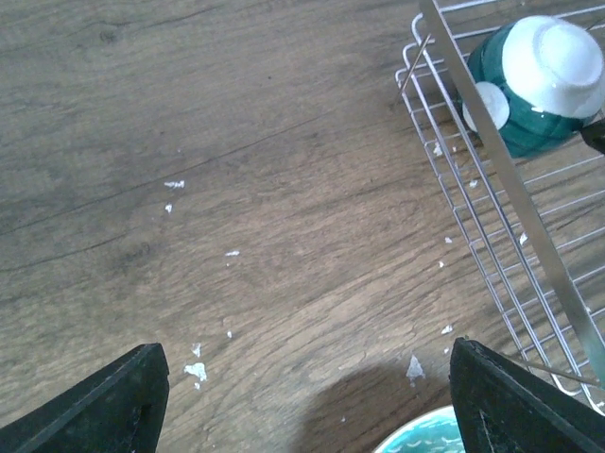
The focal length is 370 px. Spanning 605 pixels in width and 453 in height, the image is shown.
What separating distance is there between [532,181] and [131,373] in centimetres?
38.2

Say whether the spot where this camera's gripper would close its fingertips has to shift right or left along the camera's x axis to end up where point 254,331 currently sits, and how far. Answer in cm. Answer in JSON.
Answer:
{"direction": "left", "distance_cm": 3.9}

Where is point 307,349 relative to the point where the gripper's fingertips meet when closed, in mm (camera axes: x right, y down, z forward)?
(0, 55, 181)

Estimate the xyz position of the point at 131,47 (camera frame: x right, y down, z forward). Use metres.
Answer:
(-0.148, -0.155, 0.310)

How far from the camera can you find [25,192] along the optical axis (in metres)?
0.266

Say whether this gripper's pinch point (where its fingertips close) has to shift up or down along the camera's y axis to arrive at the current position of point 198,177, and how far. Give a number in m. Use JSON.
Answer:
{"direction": "up", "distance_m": 0.076}

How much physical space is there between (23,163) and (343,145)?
249 mm

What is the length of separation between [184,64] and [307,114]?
0.372 ft

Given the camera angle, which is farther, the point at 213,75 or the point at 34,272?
the point at 213,75

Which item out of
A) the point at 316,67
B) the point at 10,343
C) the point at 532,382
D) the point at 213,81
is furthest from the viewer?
the point at 316,67

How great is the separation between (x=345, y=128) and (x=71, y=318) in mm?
259

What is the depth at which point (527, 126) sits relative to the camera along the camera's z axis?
0.930ft

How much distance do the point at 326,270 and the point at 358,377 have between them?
3.30 inches

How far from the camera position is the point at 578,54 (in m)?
0.274

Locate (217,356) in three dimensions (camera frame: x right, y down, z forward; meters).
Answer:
(-0.063, 0.090, 0.263)

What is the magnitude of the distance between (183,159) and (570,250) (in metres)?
0.354

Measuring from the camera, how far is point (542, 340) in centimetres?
31.0

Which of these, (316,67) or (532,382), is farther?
(316,67)

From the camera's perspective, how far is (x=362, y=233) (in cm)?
30.7

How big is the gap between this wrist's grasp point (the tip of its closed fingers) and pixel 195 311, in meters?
0.192

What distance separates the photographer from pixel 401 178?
1.071 ft

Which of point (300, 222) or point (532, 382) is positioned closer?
point (532, 382)

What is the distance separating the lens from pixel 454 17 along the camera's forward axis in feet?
1.268

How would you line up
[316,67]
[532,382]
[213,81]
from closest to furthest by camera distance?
[532,382], [213,81], [316,67]

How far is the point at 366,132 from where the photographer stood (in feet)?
1.088

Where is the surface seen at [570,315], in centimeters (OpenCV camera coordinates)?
(14.7, 4.8, 20.4)

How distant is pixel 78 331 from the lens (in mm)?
251
